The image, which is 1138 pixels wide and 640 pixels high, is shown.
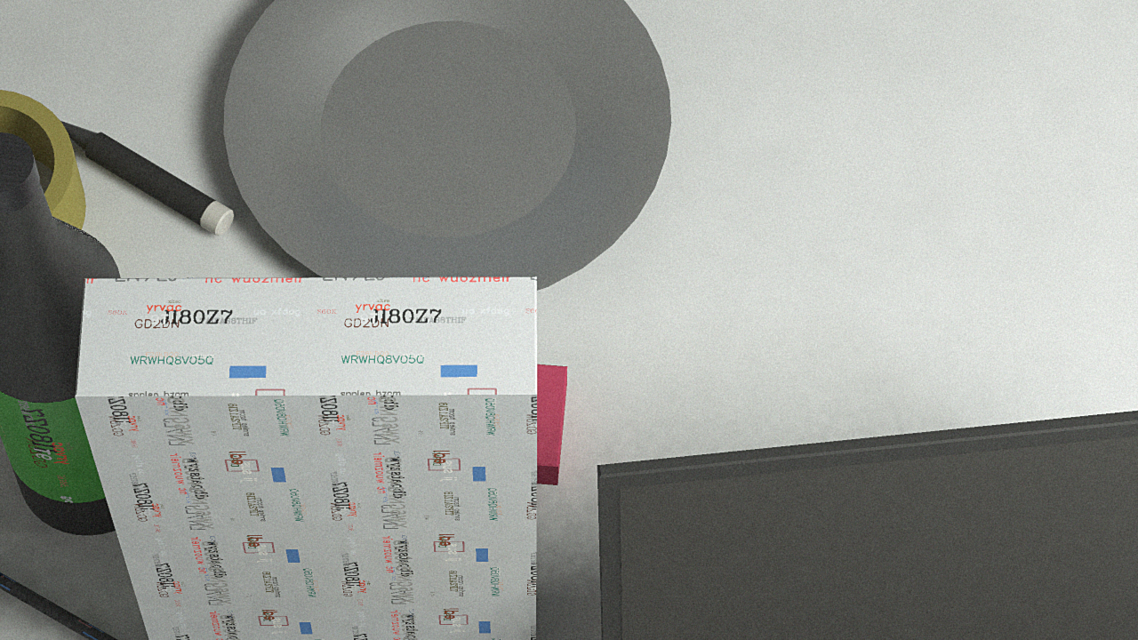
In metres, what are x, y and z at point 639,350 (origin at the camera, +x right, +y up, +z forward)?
(0.037, -0.016, 1.533)

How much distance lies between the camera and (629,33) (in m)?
1.607

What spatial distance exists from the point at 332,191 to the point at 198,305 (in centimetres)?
38.4

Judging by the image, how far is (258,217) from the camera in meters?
1.546

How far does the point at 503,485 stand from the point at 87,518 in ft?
0.986

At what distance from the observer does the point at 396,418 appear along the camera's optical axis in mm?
1193

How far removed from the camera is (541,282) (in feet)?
5.019

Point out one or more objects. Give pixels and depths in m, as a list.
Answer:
- marker (152, 180): 1.561 m
- box (318, 453): 1.221 m

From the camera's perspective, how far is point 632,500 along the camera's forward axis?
129.3cm

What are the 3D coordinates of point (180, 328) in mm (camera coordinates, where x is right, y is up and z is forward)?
(-159, -3, 1187)

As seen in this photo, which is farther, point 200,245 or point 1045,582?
point 200,245

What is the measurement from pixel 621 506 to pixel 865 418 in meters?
0.259

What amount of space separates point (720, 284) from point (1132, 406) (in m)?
0.226

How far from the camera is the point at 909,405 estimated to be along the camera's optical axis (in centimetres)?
151.9

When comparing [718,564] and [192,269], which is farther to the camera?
[192,269]

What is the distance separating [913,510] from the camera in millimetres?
1319

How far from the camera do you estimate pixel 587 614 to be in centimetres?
146.1
